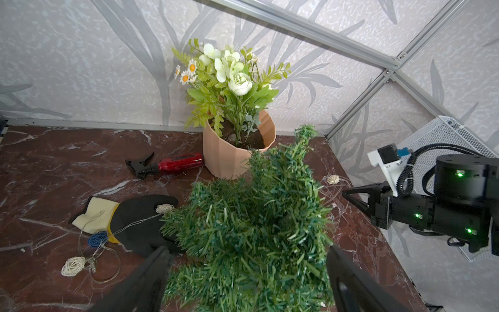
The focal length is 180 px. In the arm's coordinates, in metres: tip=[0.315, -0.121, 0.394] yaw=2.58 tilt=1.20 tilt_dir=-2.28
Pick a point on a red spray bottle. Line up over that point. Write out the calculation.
Red spray bottle: at (178, 163)
Where the gripper would land: (204, 284)
Offset right in the picture ≈ -0.082 m
Offset up in the picture ≈ 0.279 m
Picture right, in the arm's axes = (cos(yaw), sin(yaw)) = (cos(2.58), sin(2.58)) = (-0.846, 0.533)
Picture up, in the arm's axes = (-sin(yaw), cos(yaw)) = (-0.533, -0.846)
Move = offset right × picture right + offset up × picture up = -0.082 × (-0.846, 0.533) + 0.279 × (-0.533, -0.846) = (-0.079, -0.280) m
New position = tip + move = (0.315, -0.121) + (-0.079, -0.280) = (0.236, -0.401) m
Length of the move = √((-0.079)² + (-0.280)²) = 0.291 m
Lined up before the move (within 0.02 m)? 0.291 ≥ 0.02, so no
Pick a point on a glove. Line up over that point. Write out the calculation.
Glove: at (132, 210)
Where the gripper would land: (204, 284)
Offset right in the picture ≈ -0.147 m
Offset up in the picture ≈ 0.146 m
Picture right, in the arm's axes = (cos(yaw), sin(yaw)) = (cos(2.58), sin(2.58)) = (-0.846, 0.533)
Picture up, in the arm's axes = (-sin(yaw), cos(yaw)) = (-0.533, -0.846)
Move = offset right × picture right + offset up × picture up = -0.147 × (-0.846, 0.533) + 0.146 × (-0.533, -0.846) = (0.047, -0.202) m
New position = tip + move = (0.315, -0.121) + (0.047, -0.202) = (0.362, -0.323) m
Length of the move = √(0.047² + (-0.202)²) = 0.207 m
Lined up before the move (within 0.02 m)? 0.207 ≥ 0.02, so no
